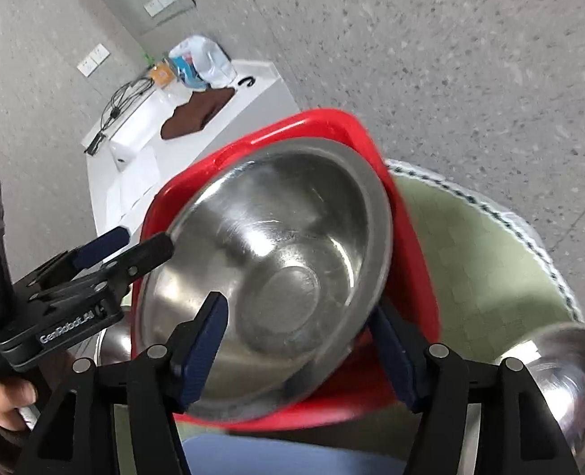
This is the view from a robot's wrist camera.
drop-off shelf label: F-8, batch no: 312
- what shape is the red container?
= It's roughly rectangular with rounded corners.
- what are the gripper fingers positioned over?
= a shiny metal bowl
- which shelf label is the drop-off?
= F-8
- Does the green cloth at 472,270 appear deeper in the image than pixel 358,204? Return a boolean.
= True
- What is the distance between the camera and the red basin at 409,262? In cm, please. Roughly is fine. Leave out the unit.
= 13
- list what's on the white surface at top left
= dark brown item, black looped frame, clear plastic item
